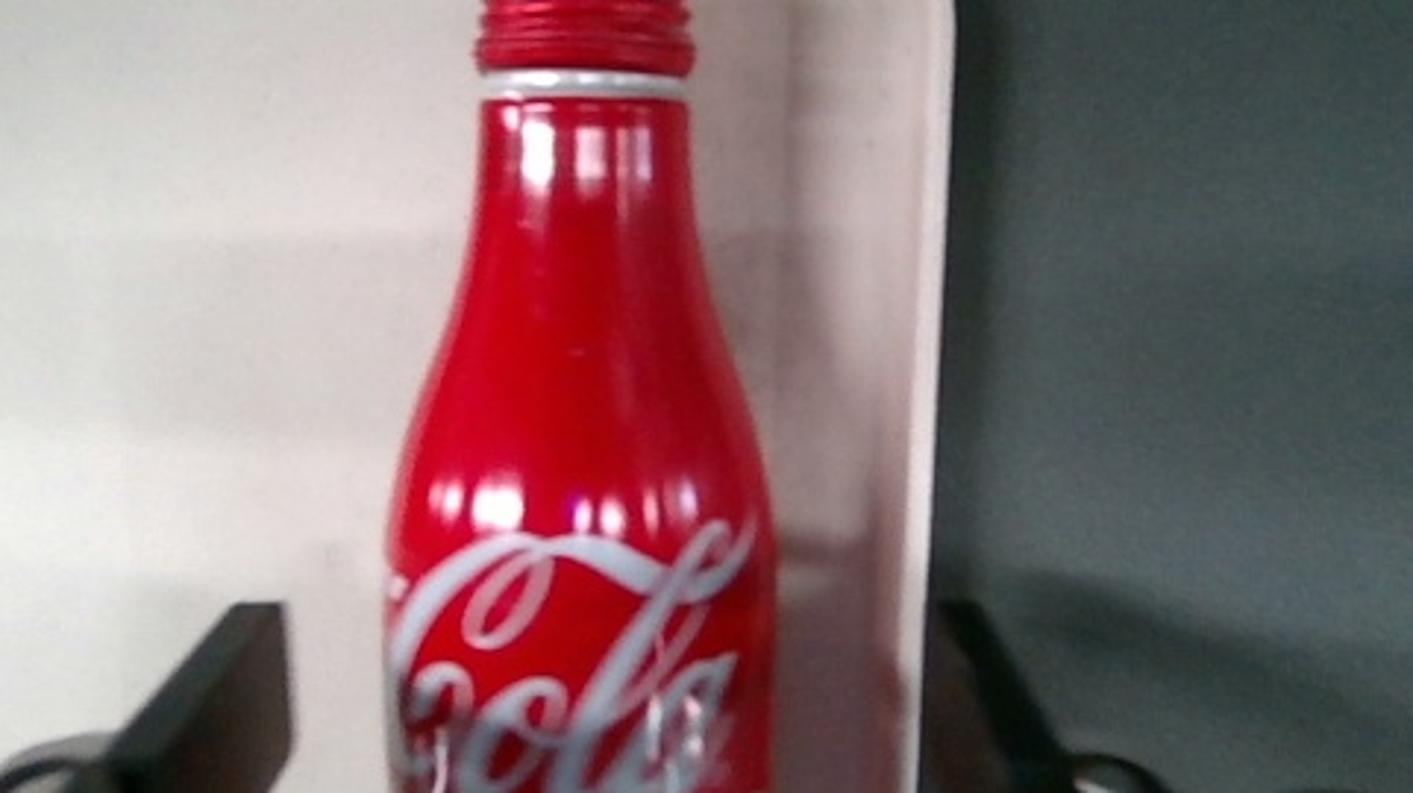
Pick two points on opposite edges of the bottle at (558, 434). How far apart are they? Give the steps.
Real size: about 4.4 cm
Edge pixels: (409, 434), (753, 434)
Size in pixels = 753 - 409 = 344 px
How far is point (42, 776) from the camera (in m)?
0.098
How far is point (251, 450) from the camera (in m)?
0.196
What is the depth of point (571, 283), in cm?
13.7
